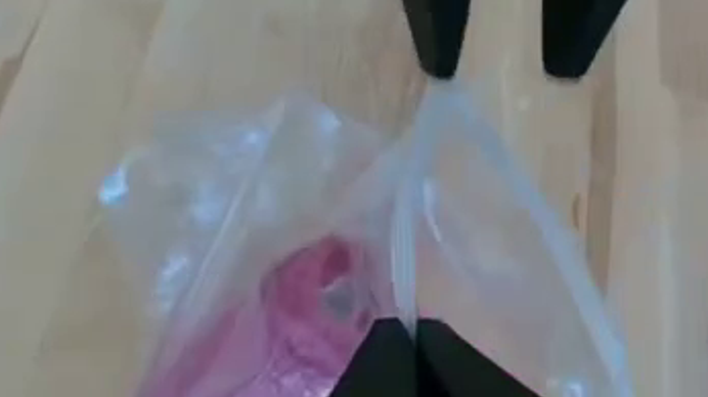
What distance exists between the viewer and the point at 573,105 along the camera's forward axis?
351 millimetres

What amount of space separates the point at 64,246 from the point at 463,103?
192 mm

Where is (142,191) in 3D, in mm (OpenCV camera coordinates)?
(-84, -3, 263)

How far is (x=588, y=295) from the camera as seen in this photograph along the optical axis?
30.8 cm

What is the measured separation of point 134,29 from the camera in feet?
0.950

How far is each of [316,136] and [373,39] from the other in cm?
6.3

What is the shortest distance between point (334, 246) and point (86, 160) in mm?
104

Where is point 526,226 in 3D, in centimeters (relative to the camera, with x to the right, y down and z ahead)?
(8.1, 1.3, 31.3)

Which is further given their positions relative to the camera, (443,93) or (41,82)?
(443,93)

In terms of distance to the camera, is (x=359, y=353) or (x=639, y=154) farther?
(x=639, y=154)

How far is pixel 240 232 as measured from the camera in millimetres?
268

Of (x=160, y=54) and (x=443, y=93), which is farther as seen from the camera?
(x=443, y=93)

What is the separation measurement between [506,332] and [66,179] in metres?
0.192

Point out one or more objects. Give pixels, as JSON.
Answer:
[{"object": "clear plastic bag", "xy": [269, 271]}]

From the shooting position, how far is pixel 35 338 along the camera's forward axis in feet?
0.753

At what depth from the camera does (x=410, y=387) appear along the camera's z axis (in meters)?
0.078

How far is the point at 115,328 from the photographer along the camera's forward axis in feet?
0.785

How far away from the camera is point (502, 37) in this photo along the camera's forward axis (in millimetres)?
353
